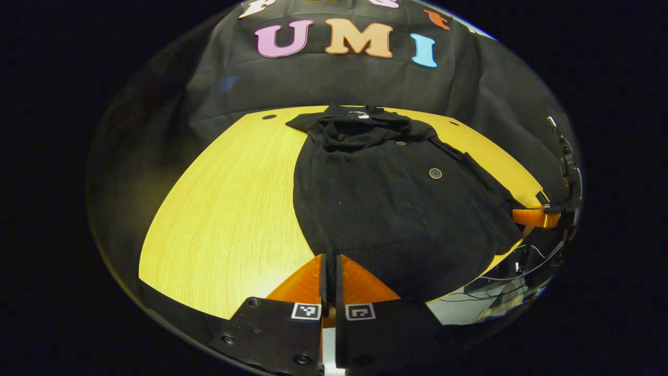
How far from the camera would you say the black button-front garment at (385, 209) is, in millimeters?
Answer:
178 mm
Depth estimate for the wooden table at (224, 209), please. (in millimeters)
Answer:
175 mm
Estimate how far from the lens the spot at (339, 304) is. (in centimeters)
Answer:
6.8 cm
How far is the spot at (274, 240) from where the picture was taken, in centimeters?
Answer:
15.0 cm
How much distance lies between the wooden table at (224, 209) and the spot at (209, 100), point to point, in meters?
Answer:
0.897 m
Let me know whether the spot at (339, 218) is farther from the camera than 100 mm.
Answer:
yes
